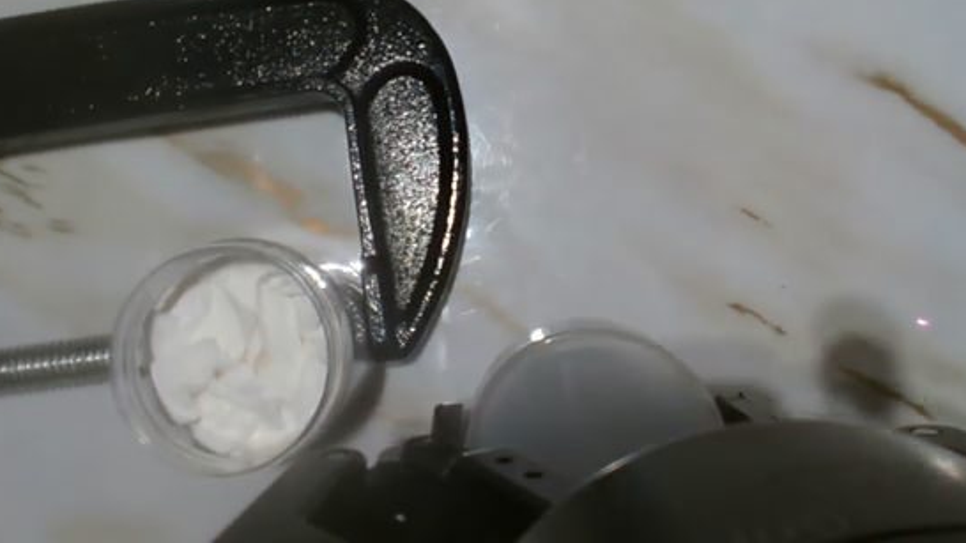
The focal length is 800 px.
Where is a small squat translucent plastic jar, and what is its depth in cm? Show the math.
Location: (188, 267)
Edge pixels: (112, 357), (352, 357)
Span in the image = 352 − 112 = 240 px
Physical span ≈ 6.6 cm
Depth = focal length × physical span ÷ span in the image = 800 × 6.6 ÷ 240 = 22.0 cm
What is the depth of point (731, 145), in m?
0.292
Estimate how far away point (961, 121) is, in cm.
28.9
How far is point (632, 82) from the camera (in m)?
0.294
